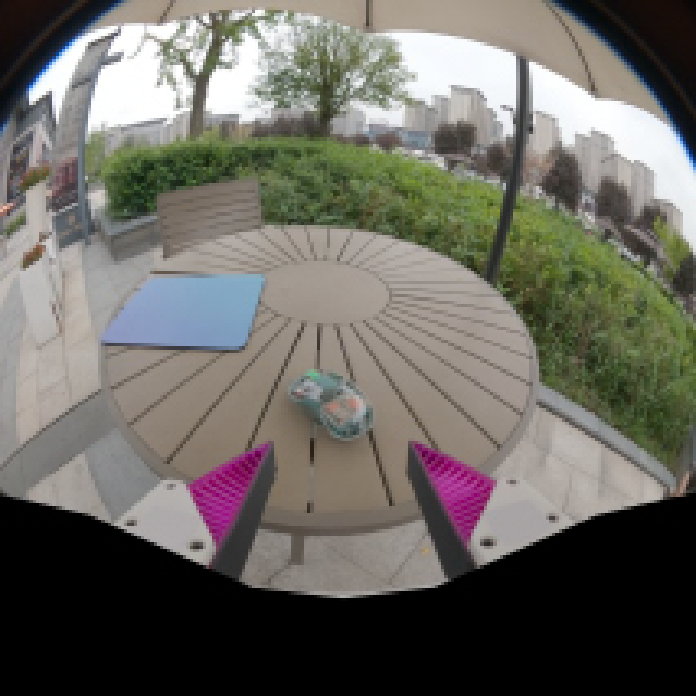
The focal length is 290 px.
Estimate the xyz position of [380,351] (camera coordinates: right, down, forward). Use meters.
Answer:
(0.044, 0.004, 0.387)

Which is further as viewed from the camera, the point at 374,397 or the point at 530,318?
the point at 530,318

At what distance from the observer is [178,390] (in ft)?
0.954

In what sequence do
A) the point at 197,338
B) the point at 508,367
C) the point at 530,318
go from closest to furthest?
the point at 197,338, the point at 508,367, the point at 530,318

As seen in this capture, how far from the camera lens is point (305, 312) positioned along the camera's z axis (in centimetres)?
44.2

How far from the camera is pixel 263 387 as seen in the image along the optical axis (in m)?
0.316

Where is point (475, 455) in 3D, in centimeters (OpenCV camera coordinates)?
(13.6, 11.6, 26.9)

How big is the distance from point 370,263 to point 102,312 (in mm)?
2126

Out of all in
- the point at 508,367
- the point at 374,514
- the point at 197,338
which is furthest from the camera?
the point at 508,367

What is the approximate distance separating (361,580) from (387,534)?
20.6 cm

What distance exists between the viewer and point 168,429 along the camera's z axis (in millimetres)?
249

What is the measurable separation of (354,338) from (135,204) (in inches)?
135.77

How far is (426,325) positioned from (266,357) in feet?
0.834

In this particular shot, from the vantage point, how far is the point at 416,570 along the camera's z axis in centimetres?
74.8

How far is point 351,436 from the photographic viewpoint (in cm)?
26.7

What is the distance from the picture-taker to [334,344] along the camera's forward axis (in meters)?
0.389

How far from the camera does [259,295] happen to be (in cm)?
46.0

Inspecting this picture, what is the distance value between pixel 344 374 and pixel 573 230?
197.4 centimetres

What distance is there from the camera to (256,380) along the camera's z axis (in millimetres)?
322

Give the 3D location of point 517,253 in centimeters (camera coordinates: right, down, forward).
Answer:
(109.4, -59.7, 152.5)

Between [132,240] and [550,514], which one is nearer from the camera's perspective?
[550,514]

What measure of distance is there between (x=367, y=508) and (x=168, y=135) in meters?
5.622

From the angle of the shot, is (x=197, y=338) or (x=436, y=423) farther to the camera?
(x=197, y=338)
